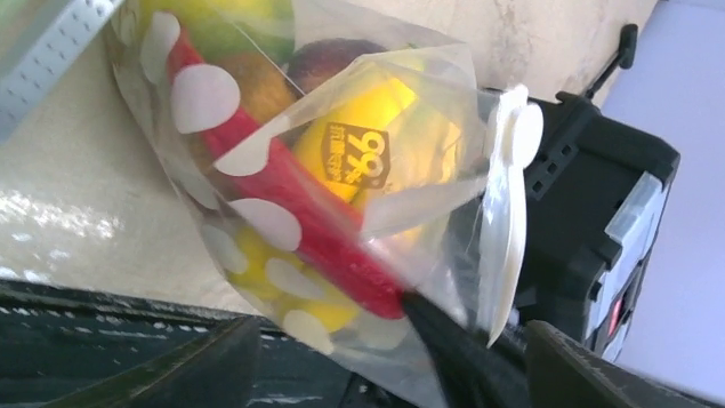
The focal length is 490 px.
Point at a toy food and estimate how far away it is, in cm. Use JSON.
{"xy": [232, 9], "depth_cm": 20.6}
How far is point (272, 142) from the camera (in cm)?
18.5
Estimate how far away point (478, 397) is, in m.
0.191
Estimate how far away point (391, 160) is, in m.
0.177
